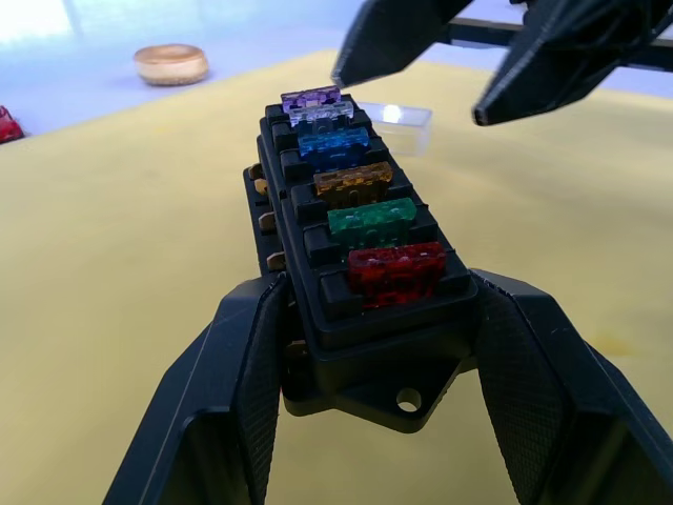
Query: Going by depth from the camera, is the spot at column 182, row 384 the nearer one relative to the spot at column 355, row 254? (Y/N)
Result: Y
Query: What's the distance from my viewpoint to the spot at column 398, row 218?
Result: approx. 9.5 cm
Query: Range to the spot at column 434, row 307?
Result: approx. 8.5 cm
Query: Compare the spot at column 364, row 365 with the spot at column 611, row 387: which one is closer to the camera?
Result: the spot at column 611, row 387
Query: Please estimate how far the spot at column 434, row 307 lies from the spot at column 182, row 384.
Result: approx. 5.0 cm
Query: Determine whether the spot at column 451, row 261 is located at a distance greater than 4 cm from the camera. (Y/N)
Result: Y
Query: Next, the distance between the spot at column 611, row 387 and the spot at column 398, row 218.
Result: approx. 5.2 cm
